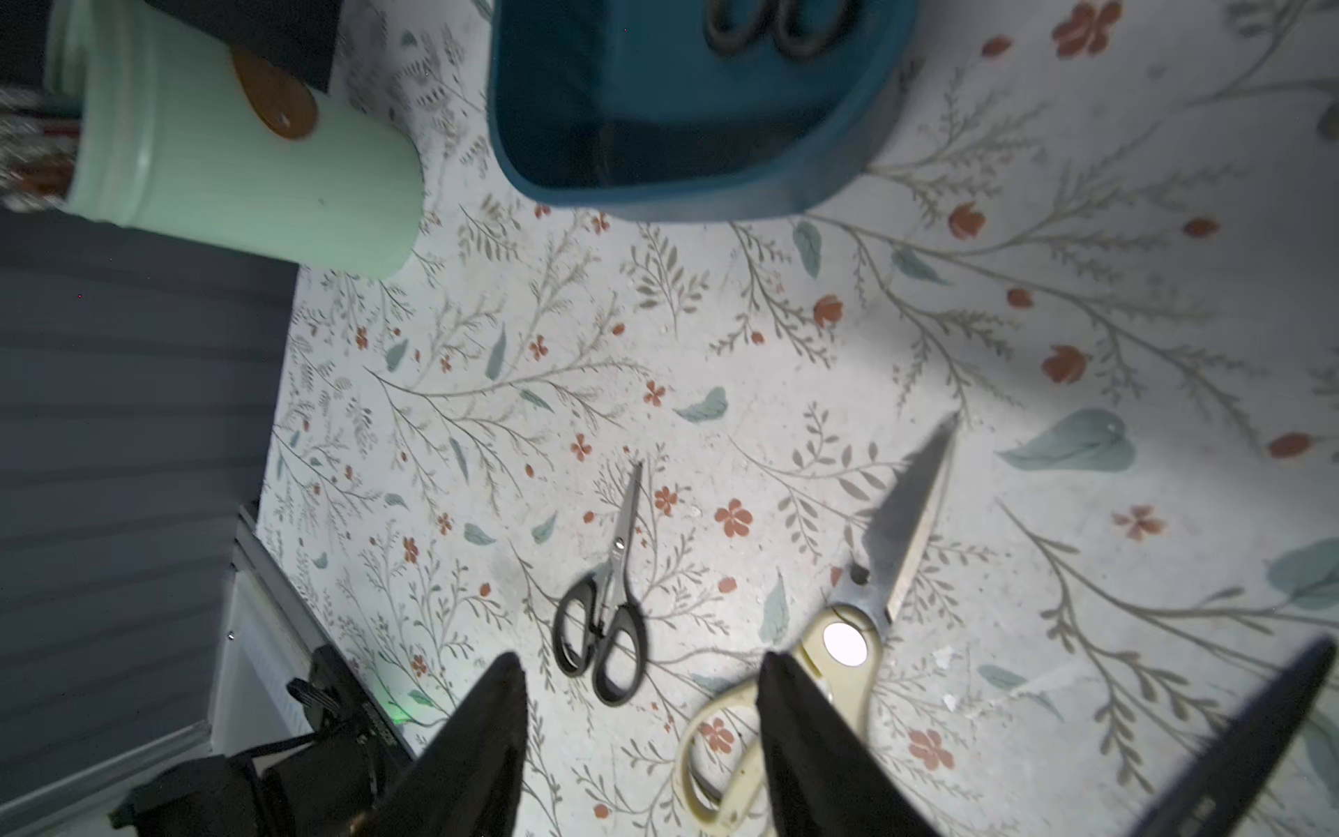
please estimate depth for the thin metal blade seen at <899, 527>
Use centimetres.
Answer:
The thin metal blade seen at <899, 527> sits about 17.4 centimetres away.
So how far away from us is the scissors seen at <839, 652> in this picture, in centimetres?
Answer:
18.0 centimetres.
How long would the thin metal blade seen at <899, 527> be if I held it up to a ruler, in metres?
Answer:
Maybe 0.077 metres.
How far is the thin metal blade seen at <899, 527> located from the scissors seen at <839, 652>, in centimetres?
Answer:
Close to 5.1 centimetres.
